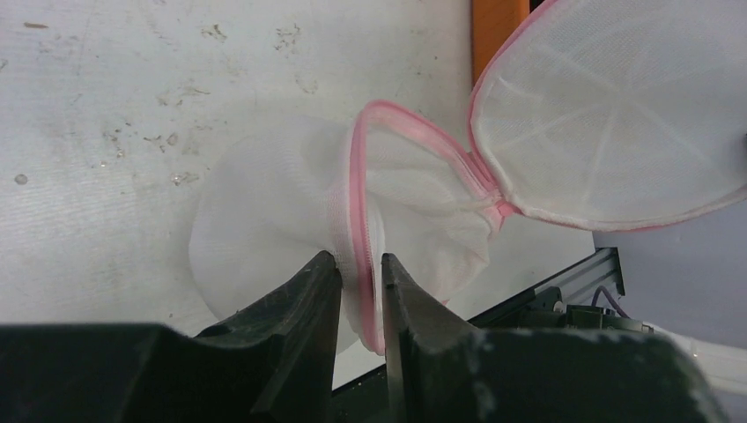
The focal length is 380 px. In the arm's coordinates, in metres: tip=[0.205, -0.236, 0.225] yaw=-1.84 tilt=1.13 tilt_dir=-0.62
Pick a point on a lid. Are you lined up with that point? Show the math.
Lid: at (608, 115)
Where the gripper would land, going straight down: (358, 259)
Gap right in the image ~ 0.127 m
Gap up in the image ~ 0.075 m
Image right, in the arm's axes = (cos(yaw), sin(yaw)) = (cos(-1.84), sin(-1.84)) = (-0.266, -0.964)
Image up, in the arm's axes = (-sin(yaw), cos(yaw)) = (0.964, -0.266)
Move = gap right * image right + gap up * image up = 0.127 * (-0.266, -0.964) + 0.075 * (0.964, -0.266) = (0.039, -0.142) m
Target = tip + move = (0.205, -0.236) + (0.039, -0.142) = (0.244, -0.378) m
Distance to move = sqrt(0.039**2 + (-0.142)**2) = 0.147 m
Lined up (within 0.02 m)? 0.147 >= 0.02, so no
